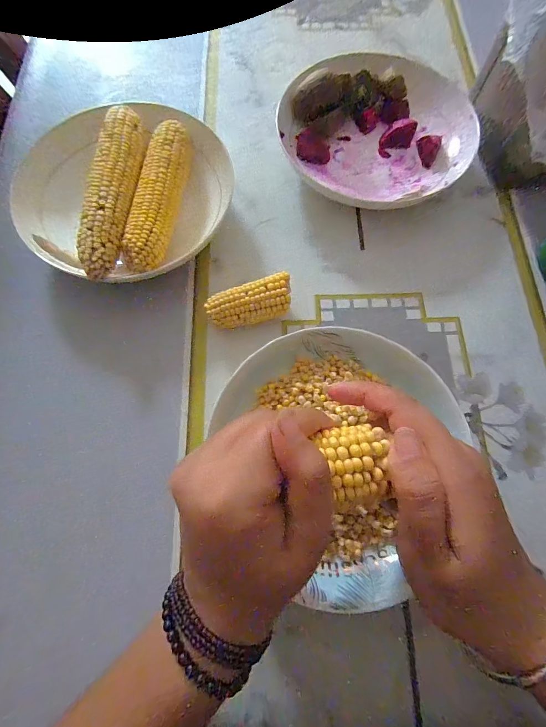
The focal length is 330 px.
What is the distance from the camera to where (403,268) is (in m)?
0.339

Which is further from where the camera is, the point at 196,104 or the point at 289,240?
the point at 196,104

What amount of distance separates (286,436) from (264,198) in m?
0.305

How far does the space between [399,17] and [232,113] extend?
28.9 centimetres

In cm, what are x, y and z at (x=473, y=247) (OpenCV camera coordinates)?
(21.3, -12.3, 34.8)

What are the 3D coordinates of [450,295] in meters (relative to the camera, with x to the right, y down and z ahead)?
(0.180, -0.069, 0.332)

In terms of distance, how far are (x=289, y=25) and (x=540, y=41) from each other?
33.3 cm

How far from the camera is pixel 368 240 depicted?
34.8cm

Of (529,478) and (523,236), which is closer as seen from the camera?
(529,478)

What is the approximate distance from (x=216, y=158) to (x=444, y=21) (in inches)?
15.34

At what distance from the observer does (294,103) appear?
34.6 cm

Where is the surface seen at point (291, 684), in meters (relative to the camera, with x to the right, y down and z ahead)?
(0.014, 0.236, 0.241)

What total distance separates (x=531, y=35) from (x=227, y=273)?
316 mm

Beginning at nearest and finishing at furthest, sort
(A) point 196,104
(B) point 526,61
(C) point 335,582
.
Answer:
1. (C) point 335,582
2. (B) point 526,61
3. (A) point 196,104

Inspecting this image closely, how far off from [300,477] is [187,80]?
496mm

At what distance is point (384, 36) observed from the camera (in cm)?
43.7

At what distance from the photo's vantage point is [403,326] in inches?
12.55

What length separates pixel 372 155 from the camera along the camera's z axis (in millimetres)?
367

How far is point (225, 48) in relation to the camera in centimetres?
42.7

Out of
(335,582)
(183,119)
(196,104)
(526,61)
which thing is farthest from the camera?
(196,104)

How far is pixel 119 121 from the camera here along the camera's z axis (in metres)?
0.317

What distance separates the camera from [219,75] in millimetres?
413

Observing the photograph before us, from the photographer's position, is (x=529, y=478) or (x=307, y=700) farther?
(x=529, y=478)
